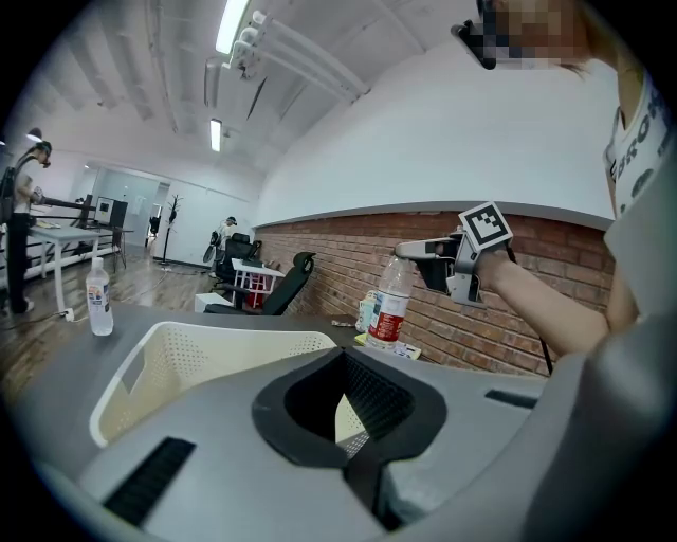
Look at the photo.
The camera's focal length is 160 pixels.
Q1. Please compute the straight-line distance between the surface at column 481, row 224 and the surface at column 382, row 230. Give it in inches.
A1. 30.9 in

Q2. From where this photo was taken, how far away is the bottle at column 388, row 306? Give it in inches.
A2. 11.7 in

Q3. distance camera the surface at column 286, row 220
Give it in inches.
A3. 77.1 in

Q4. Which lies at the greater depth: the surface at column 322, row 290 or the surface at column 382, row 230?
A4. The surface at column 322, row 290

Q5. Which one is less deep in the scene, the surface at column 367, row 191 or the surface at column 481, row 224?
A5. The surface at column 481, row 224

Q6. In this picture, how far from the camera is the surface at column 270, row 186? Give it in inches.
A6. 124.8 in

Q7. In this picture, how far from the camera is the surface at column 366, row 202? Give it in inches.
A7. 35.1 in

